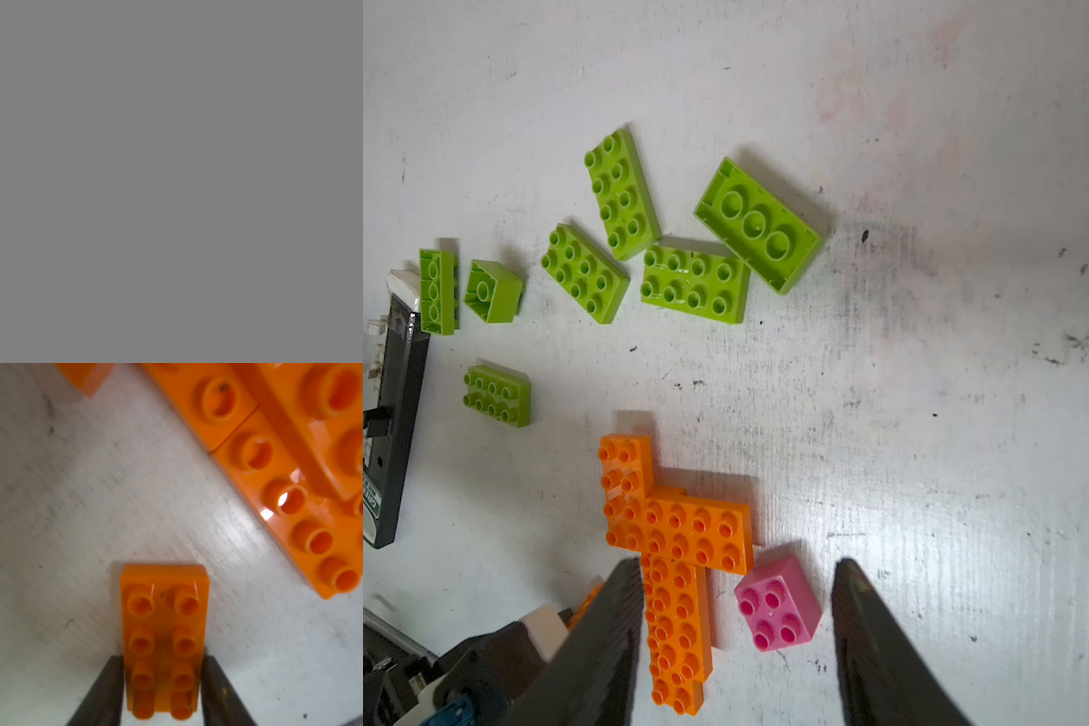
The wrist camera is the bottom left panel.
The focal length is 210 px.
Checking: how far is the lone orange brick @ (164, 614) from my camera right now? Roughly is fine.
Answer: 78 millimeters
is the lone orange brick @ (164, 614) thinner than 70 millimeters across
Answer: Yes
